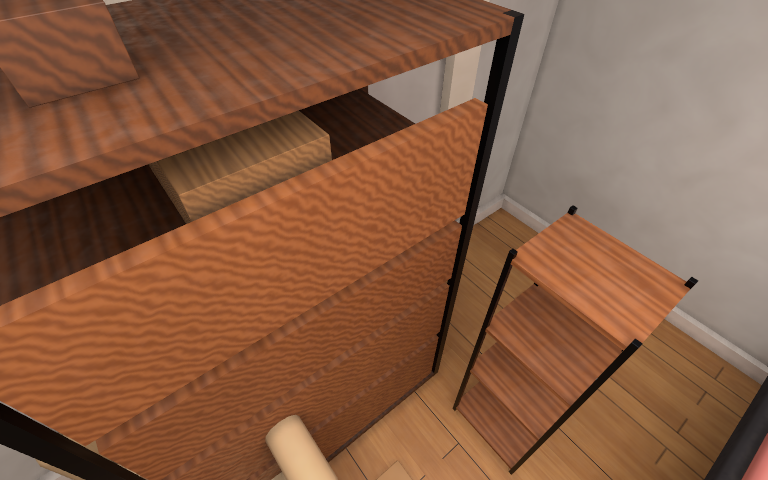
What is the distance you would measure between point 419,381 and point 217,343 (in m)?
1.670

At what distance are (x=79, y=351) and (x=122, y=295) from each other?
0.472 ft

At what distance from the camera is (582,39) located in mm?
2434

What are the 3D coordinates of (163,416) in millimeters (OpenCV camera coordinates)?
(-585, 468, 1041)

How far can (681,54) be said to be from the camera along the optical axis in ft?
6.818

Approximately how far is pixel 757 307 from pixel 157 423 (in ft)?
10.239

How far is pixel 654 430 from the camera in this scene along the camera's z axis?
2299 mm

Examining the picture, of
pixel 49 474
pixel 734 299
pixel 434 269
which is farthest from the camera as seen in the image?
pixel 734 299

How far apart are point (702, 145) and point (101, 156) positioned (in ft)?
9.030

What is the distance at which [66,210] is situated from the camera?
3.729 feet

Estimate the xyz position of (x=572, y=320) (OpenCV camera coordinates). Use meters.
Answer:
(0.809, 0.345, 1.684)

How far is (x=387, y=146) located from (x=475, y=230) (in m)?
2.541

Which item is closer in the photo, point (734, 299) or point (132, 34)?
point (132, 34)

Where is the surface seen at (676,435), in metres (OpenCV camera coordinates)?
(1.700, 1.136, 2.281)

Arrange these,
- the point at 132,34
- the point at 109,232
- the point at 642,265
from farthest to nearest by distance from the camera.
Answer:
the point at 642,265
the point at 109,232
the point at 132,34

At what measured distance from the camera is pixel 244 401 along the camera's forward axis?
1256 mm

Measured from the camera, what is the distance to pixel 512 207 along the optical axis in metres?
3.494

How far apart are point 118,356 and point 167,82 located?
1.871 feet

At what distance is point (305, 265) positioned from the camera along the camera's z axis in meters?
1.047

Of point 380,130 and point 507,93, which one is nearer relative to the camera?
point 380,130

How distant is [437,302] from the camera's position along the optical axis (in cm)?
182.5

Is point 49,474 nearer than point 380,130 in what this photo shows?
No

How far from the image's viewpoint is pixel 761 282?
2.270 meters
